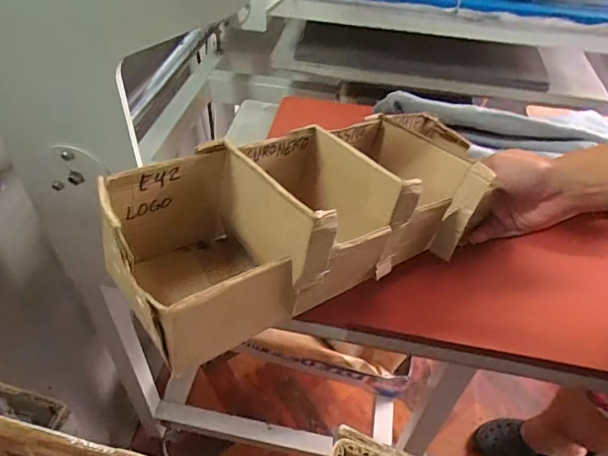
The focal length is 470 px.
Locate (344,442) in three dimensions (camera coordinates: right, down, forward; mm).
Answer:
(17, 92, 201)

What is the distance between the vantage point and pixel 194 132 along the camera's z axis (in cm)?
99.0

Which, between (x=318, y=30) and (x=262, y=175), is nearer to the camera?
(x=262, y=175)

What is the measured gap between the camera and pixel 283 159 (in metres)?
0.401

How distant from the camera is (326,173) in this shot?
40.1cm

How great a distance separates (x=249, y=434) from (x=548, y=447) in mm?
672

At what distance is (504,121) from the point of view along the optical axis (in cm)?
59.0

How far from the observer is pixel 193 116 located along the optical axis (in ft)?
3.253

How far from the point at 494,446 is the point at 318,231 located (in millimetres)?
1152

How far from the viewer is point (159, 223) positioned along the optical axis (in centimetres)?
35.1

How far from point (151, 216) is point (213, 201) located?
5.5cm

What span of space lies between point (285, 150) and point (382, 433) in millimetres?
867

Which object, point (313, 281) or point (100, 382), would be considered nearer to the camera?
point (313, 281)

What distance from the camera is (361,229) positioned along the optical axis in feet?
1.244

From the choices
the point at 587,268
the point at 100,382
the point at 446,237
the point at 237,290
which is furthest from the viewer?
the point at 100,382

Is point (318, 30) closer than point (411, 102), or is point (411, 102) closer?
point (411, 102)

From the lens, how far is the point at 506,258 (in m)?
0.520

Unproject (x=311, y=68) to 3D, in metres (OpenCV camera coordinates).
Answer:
(0.013, -0.290, 0.847)

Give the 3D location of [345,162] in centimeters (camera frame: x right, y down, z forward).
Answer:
(3.4, -5.4, 38.4)

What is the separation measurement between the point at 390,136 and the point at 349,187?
4.66 inches

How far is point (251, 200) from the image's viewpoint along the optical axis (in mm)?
344

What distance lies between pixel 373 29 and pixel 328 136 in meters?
0.463

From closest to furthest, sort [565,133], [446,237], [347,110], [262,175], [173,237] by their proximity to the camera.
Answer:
[262,175]
[173,237]
[446,237]
[565,133]
[347,110]
